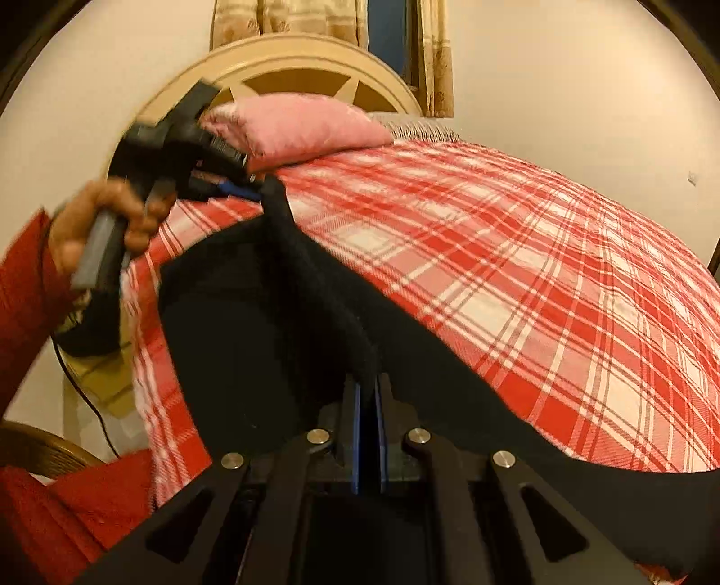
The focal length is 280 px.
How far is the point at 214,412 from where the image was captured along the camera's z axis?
0.585ft

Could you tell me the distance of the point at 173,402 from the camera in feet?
0.617

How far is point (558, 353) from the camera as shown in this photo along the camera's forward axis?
0.676ft

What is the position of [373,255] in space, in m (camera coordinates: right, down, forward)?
(0.012, -0.061, 0.311)

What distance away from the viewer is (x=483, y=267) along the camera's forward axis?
0.309 meters

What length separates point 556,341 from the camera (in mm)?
219

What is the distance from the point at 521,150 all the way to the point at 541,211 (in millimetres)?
1364

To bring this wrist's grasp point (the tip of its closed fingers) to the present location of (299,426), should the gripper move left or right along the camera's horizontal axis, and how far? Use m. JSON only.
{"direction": "left", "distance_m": 0.042}

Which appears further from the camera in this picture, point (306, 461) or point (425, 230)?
point (425, 230)

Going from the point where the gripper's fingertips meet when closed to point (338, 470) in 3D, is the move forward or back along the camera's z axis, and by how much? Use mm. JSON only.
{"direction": "back", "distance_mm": 62}

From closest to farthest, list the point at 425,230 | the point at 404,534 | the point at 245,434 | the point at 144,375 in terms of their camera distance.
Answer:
the point at 404,534 → the point at 245,434 → the point at 144,375 → the point at 425,230

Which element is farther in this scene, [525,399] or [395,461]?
[525,399]

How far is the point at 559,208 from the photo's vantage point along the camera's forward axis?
0.527 m

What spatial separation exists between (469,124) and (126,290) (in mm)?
2012

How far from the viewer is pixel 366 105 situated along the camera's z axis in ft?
3.921

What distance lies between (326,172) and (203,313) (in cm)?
49.2

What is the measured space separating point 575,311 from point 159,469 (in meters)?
0.438

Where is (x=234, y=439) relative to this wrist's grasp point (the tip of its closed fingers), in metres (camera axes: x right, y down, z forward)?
(-0.090, 0.054, 0.034)

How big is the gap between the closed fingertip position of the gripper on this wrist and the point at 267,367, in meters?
0.102

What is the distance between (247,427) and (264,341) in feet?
0.239

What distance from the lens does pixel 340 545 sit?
9.9 cm

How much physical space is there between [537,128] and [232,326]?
1.970 meters

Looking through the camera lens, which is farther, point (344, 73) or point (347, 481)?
point (344, 73)

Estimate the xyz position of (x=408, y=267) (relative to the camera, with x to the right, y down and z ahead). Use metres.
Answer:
(0.050, -0.047, 0.297)

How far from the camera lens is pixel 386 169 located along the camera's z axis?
0.624 meters

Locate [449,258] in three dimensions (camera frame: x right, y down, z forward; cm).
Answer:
(10.4, -6.1, 31.7)

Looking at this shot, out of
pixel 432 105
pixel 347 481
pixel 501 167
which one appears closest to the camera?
pixel 347 481
